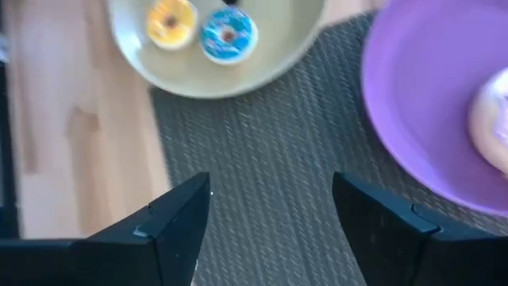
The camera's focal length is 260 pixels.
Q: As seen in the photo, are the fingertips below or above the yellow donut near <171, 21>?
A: below
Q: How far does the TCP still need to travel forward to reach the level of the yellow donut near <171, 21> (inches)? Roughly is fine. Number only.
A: 6
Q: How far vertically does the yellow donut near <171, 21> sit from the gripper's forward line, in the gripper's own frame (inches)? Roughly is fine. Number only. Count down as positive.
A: -3
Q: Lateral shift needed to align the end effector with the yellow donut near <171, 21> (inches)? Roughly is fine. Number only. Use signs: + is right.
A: -3
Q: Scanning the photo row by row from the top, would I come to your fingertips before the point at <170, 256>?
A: yes
